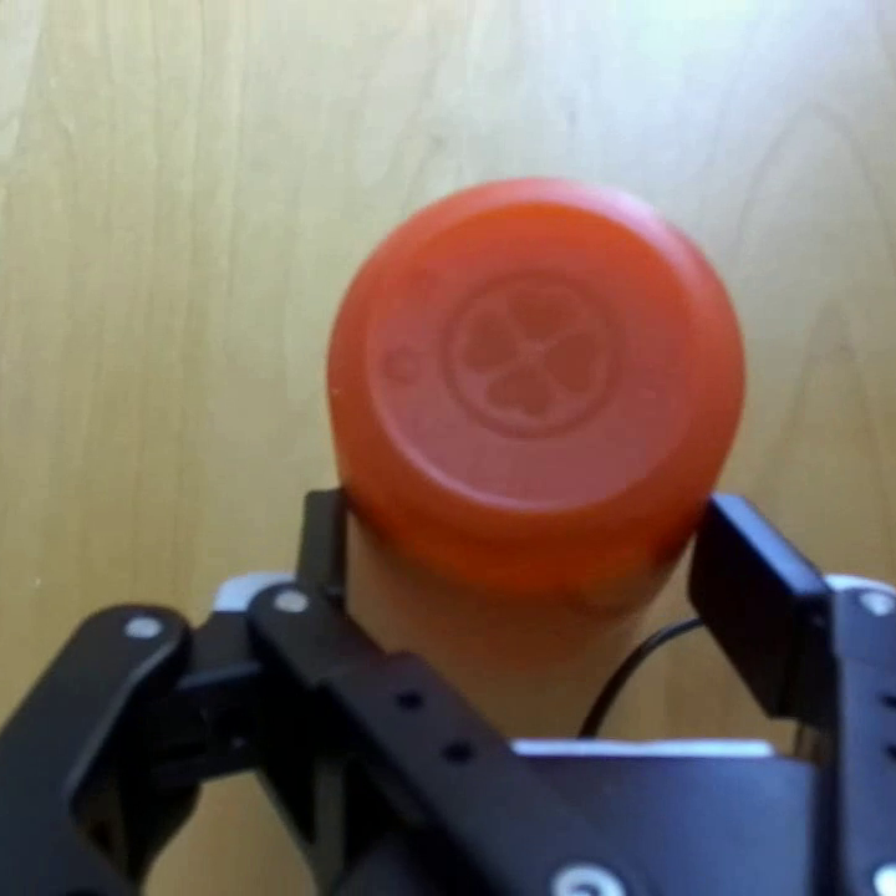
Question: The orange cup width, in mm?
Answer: 64mm

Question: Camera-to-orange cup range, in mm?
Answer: 139mm

